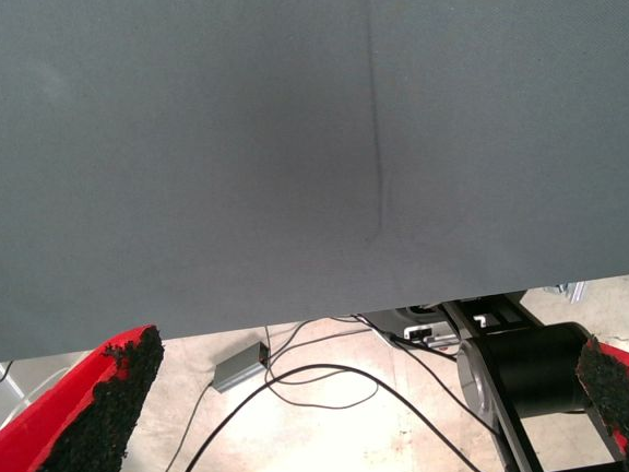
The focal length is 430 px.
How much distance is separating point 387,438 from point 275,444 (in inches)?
19.42

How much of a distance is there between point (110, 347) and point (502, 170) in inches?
10.14

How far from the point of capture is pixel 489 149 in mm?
264

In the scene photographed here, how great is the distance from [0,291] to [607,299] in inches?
71.03

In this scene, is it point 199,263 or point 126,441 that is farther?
point 199,263

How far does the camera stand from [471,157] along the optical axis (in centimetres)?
26.6

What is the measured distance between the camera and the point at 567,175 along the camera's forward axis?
0.275 metres

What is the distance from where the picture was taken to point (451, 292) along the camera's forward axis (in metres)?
0.319

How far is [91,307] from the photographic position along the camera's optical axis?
307mm

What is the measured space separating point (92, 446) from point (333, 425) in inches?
74.62

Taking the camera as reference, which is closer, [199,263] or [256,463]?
[199,263]

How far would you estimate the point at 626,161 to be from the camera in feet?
0.892

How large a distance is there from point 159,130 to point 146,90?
22mm

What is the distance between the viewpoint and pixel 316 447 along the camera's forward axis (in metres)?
1.862

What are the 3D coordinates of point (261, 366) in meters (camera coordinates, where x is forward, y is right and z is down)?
(1.482, -0.184, 0.455)

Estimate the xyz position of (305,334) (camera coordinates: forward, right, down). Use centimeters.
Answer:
(153.1, -3.3, 35.6)

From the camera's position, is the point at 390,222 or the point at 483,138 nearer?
the point at 483,138

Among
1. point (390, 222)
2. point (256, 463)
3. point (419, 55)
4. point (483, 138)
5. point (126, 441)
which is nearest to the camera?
point (126, 441)

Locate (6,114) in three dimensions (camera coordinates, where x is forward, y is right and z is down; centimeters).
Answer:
(24.1, -16.9, -6.7)

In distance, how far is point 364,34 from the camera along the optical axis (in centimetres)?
22.8

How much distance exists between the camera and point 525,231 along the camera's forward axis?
29.5 cm

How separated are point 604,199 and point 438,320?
0.797 meters

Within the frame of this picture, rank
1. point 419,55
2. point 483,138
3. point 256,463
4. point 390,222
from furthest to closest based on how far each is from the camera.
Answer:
point 256,463 > point 390,222 > point 483,138 > point 419,55
